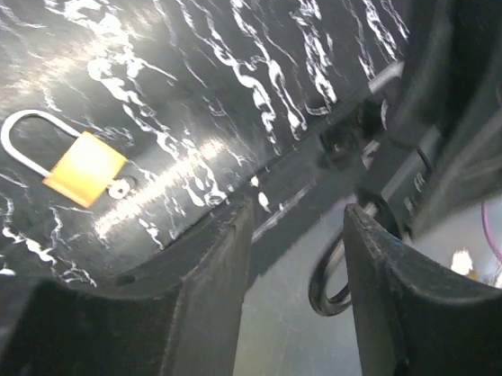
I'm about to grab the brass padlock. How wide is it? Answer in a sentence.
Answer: I'd estimate 0.057 m.
